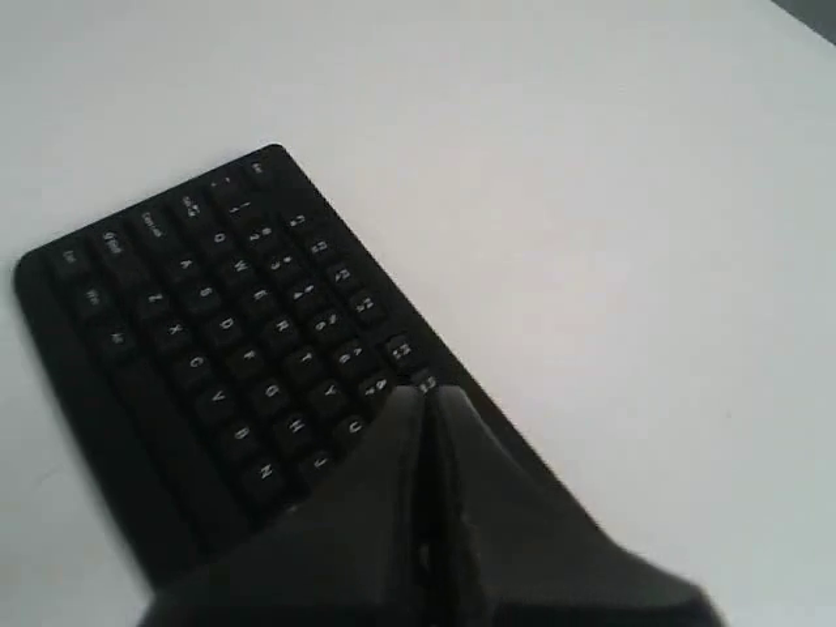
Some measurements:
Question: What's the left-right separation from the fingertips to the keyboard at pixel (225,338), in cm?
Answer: 8.1 cm to the left

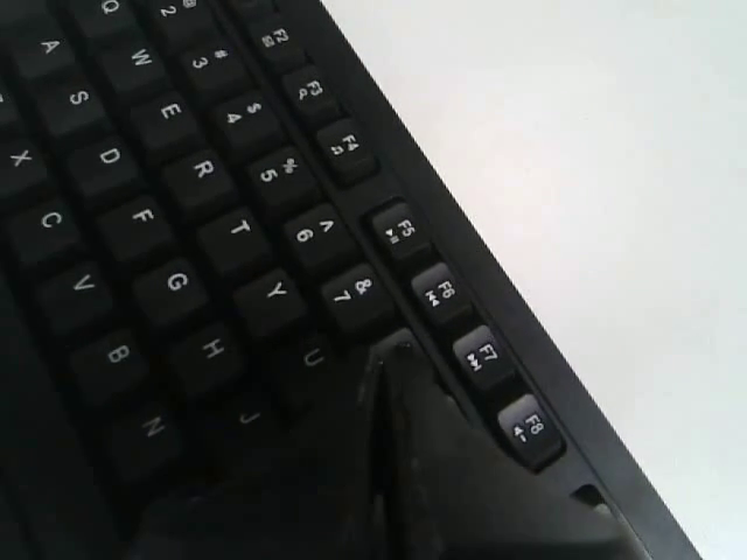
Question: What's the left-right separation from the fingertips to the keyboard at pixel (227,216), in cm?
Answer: 3.8 cm to the left

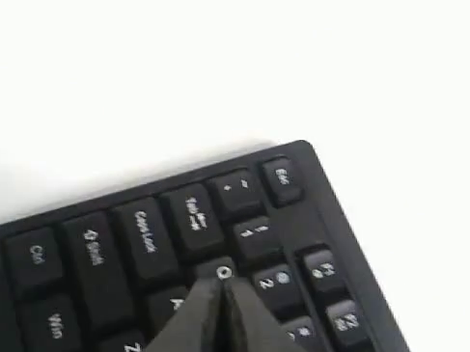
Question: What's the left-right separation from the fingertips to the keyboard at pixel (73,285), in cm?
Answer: 4.9 cm to the left

